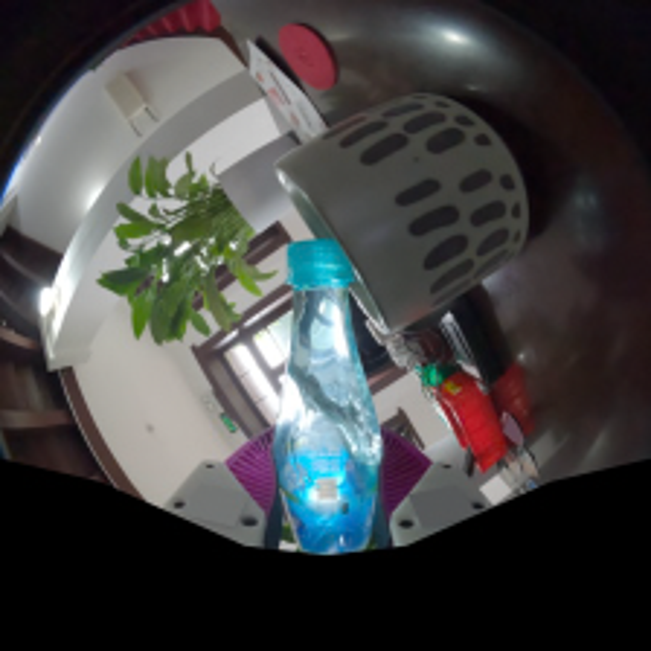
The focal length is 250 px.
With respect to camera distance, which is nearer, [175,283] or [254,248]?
[175,283]

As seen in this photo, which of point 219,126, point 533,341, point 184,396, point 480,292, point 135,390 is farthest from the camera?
point 184,396

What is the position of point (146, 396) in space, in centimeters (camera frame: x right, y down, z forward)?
(-223.2, 89.9, 245.1)

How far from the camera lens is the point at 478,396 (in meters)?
0.280

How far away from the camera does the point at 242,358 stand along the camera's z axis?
3806mm

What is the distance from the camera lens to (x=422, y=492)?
0.071 metres

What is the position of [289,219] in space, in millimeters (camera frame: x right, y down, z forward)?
(-527, -1453, 3296)

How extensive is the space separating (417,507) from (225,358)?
4122 millimetres

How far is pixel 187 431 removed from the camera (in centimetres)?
277.0

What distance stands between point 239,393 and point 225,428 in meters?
0.616

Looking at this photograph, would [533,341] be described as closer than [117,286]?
Yes

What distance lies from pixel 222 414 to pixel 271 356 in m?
1.195

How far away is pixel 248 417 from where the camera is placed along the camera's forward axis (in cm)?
357.9

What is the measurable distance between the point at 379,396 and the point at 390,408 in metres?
0.245

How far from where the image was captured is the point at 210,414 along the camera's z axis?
3.419 m

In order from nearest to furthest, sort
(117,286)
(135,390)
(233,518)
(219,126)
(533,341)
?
1. (233,518)
2. (533,341)
3. (117,286)
4. (219,126)
5. (135,390)

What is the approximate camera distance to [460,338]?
23.6 cm

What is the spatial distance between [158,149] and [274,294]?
8.832ft

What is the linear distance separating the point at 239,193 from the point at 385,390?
3.284 metres

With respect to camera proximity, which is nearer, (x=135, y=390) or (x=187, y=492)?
(x=187, y=492)

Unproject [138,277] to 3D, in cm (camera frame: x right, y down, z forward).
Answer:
(-39.0, -9.6, 40.8)

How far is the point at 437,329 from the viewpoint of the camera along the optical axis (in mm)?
305

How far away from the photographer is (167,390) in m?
2.856
